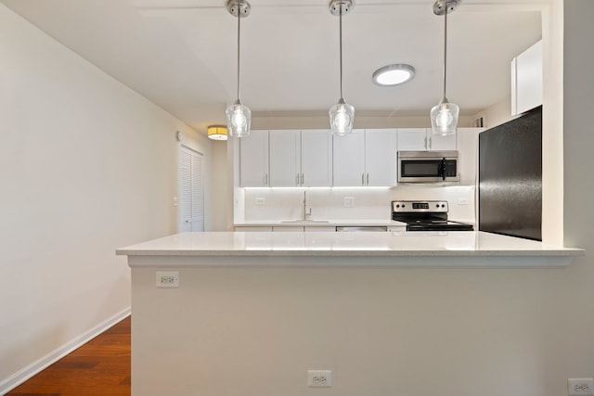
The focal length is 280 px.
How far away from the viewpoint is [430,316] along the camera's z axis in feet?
4.71

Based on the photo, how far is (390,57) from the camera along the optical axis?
246cm

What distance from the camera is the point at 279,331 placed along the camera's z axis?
4.78ft

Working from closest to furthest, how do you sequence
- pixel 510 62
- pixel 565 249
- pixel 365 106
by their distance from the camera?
1. pixel 565 249
2. pixel 510 62
3. pixel 365 106

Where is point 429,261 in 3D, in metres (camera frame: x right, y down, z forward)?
(0.66, 0.31, 1.42)

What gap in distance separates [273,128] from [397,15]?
269cm

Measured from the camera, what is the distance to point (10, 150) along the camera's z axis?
188 cm

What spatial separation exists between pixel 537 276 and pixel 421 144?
2746 millimetres

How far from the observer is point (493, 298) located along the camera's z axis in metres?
1.42

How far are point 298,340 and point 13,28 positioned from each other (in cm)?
269

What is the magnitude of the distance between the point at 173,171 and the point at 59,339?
8.07 ft

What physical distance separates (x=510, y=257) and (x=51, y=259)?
119 inches

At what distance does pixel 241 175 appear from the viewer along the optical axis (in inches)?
154

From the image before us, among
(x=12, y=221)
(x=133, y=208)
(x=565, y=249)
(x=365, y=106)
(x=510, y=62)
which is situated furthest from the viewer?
(x=365, y=106)

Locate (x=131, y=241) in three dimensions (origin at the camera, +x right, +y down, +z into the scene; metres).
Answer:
(-1.83, 0.48, 3.14)

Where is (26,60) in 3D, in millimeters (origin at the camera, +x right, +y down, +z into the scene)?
(-1885, -957, 1984)

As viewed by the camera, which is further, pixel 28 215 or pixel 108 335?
pixel 108 335

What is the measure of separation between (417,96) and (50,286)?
13.1 feet

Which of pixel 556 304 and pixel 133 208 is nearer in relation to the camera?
pixel 556 304

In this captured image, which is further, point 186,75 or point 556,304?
point 186,75

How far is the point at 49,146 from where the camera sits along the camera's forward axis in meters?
2.17

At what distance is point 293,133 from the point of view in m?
3.92

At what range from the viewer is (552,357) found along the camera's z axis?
1.42 m
